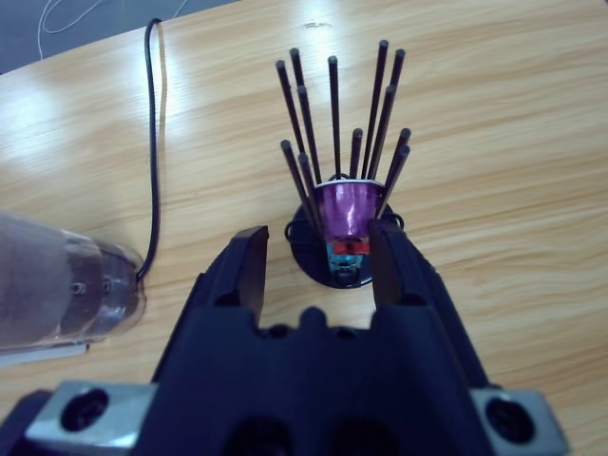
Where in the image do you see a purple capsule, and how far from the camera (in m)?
(345, 212), 0.126 m

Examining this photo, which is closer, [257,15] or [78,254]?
[78,254]

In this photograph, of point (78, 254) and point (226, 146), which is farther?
point (226, 146)

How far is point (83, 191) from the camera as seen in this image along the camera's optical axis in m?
0.337

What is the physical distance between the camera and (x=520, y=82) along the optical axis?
31.7cm

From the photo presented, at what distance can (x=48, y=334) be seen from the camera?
0.208 metres

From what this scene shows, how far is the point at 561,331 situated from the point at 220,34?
1.688 feet

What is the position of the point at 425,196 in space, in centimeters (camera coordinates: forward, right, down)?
(29.7, 11.9, -4.8)

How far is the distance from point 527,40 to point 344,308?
15.21 inches

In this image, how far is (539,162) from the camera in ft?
0.962

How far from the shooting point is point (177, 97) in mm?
355

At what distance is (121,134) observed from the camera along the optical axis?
1.149ft

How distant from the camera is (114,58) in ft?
1.249

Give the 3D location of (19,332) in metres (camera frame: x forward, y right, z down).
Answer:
(0.182, -0.196, 0.061)

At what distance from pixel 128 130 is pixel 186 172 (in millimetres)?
103

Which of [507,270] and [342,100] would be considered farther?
[342,100]

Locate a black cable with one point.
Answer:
(151, 152)

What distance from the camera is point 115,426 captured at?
0.148 ft

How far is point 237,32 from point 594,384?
0.549m
